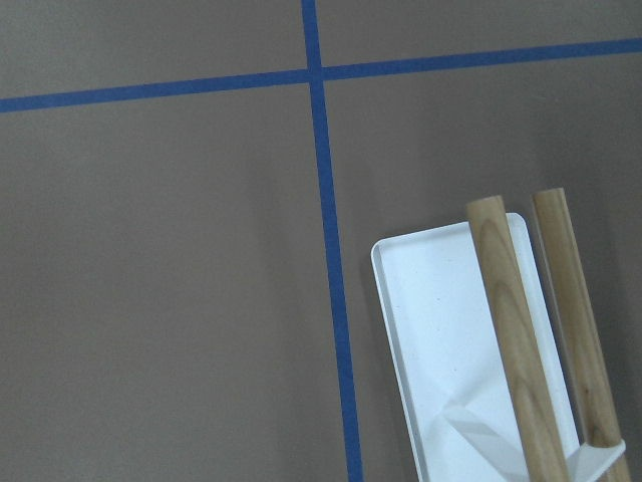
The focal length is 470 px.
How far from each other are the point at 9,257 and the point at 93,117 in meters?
0.11

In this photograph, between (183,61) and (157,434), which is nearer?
(157,434)

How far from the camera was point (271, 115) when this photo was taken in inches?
12.76

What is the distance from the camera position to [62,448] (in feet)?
1.01

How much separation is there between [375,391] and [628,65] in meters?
0.29

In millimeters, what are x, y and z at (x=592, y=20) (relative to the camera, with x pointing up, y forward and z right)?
(158, 328, 192)

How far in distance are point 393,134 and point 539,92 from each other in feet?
0.35

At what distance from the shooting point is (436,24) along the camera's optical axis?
32.8cm

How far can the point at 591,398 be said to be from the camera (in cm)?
20.9

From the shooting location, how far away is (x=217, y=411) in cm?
30.8

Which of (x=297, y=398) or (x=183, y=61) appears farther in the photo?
(x=183, y=61)

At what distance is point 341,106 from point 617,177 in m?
0.20

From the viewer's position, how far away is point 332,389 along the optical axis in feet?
1.01

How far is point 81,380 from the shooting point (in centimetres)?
31.0

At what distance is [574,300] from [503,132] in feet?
0.50

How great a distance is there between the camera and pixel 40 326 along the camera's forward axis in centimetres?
31.3

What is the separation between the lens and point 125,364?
12.24 inches

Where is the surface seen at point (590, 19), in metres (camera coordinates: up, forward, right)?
(0.159, 0.328, 0.190)

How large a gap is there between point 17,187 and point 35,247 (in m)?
0.04

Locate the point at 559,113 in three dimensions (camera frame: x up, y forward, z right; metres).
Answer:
(0.090, 0.323, 0.165)
